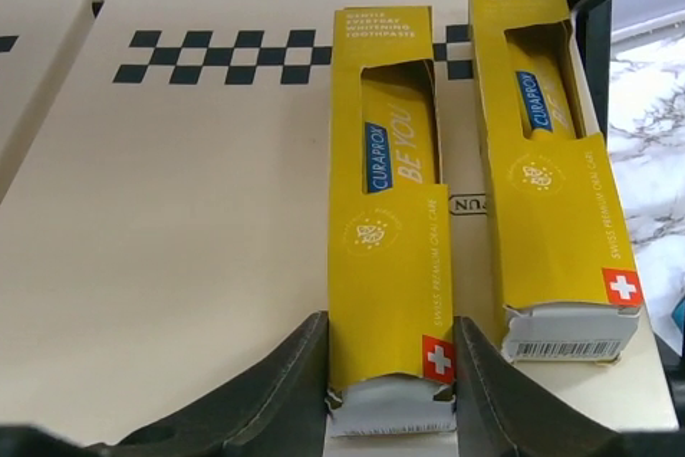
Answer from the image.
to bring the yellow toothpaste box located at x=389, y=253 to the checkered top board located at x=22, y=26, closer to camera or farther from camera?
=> farther
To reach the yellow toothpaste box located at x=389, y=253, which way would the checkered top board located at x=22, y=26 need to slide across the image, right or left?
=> right
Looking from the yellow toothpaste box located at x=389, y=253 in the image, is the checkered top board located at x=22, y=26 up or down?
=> up
